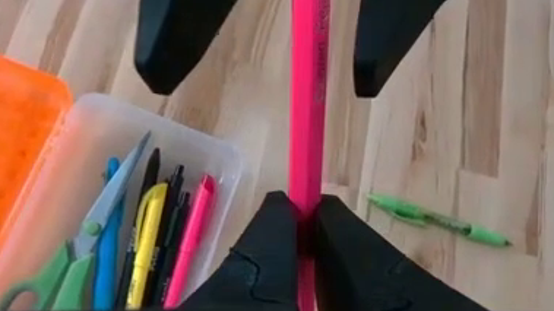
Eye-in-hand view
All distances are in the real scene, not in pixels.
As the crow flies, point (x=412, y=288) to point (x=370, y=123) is 36.9 cm.
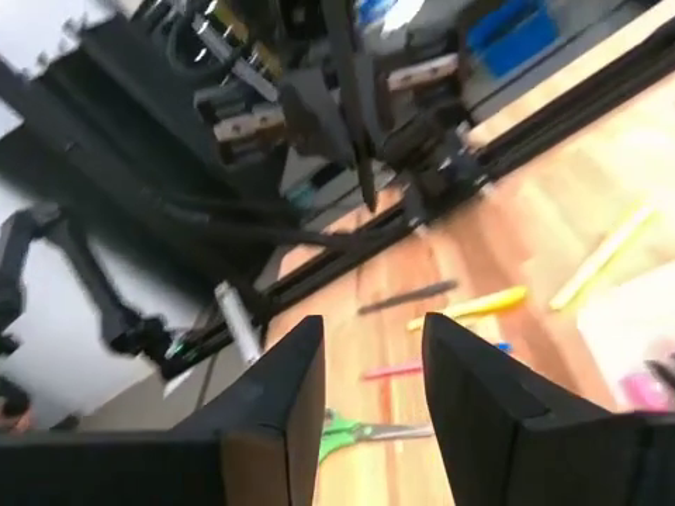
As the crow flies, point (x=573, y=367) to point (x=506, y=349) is 6.3 cm.
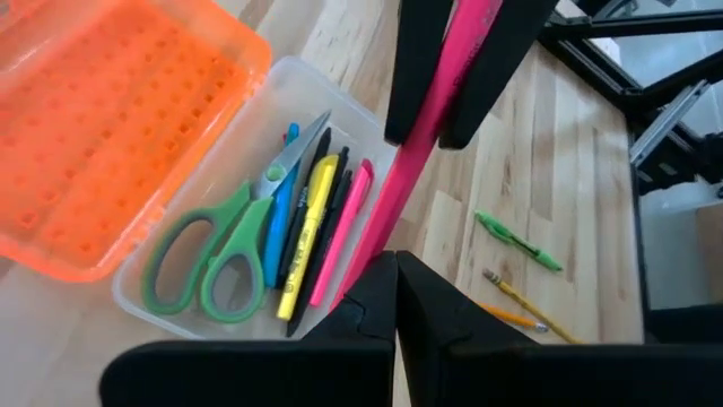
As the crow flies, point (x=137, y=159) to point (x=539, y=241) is 41.3 cm.
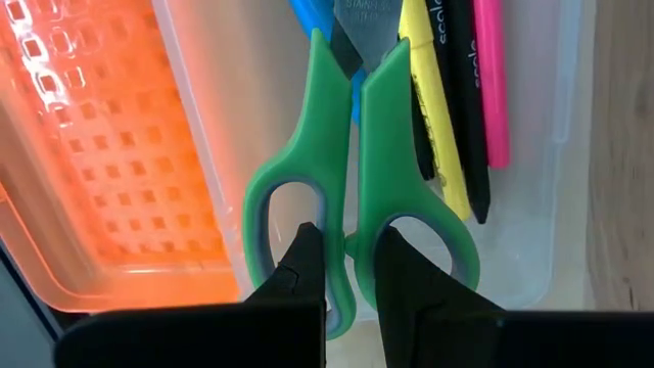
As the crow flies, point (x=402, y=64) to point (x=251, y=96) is 9.2 cm.
